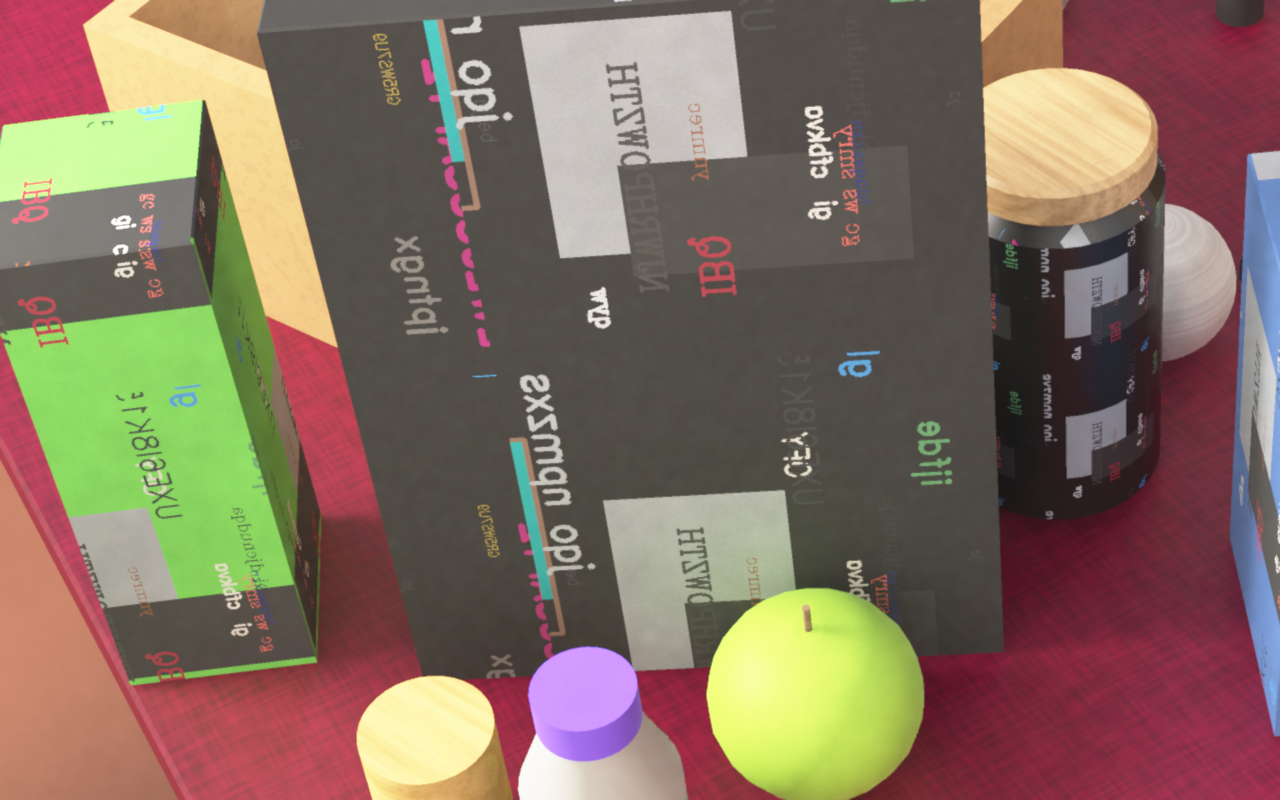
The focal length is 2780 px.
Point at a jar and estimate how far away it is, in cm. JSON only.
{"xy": [1074, 290], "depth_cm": 88.2}
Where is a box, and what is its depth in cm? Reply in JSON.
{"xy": [158, 390], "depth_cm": 86.2}
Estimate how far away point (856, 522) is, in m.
0.880
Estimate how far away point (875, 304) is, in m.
0.816
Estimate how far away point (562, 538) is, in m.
0.890
